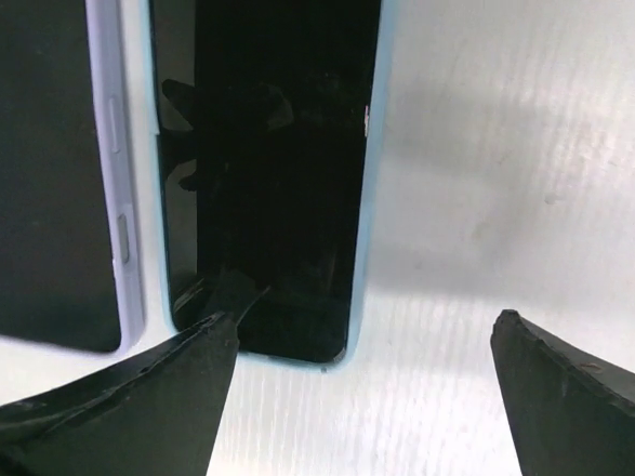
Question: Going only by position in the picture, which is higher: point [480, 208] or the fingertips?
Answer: point [480, 208]

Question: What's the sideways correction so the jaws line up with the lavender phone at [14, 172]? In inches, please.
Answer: 4.9 to the left

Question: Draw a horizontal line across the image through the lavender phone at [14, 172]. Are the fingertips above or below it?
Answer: below

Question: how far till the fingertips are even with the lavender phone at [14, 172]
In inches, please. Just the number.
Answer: 1.9

